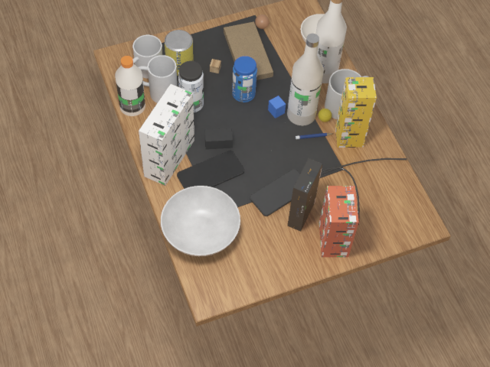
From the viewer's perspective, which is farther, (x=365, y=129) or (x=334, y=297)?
(x=334, y=297)

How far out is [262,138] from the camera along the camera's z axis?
2.263 meters

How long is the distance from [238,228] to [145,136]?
0.306 m

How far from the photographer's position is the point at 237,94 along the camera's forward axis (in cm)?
229.3

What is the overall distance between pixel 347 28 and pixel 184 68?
55.79 inches

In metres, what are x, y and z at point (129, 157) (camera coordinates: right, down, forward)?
(-0.411, -0.094, 3.097)

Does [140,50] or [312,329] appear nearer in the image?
[140,50]

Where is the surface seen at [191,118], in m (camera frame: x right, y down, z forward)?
(-0.133, -0.159, 2.149)

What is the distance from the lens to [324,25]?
7.220ft

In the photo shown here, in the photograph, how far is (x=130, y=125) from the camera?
227.3cm

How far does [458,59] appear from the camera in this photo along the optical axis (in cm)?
338.6

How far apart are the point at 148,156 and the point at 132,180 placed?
0.966 meters

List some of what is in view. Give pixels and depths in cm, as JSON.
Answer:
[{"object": "box", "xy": [338, 221], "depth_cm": 194.4}]

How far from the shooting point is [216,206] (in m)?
2.128

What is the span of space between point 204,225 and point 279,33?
0.654 metres

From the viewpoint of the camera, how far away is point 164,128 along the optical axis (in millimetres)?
2023

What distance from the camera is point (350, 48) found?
3.396 metres
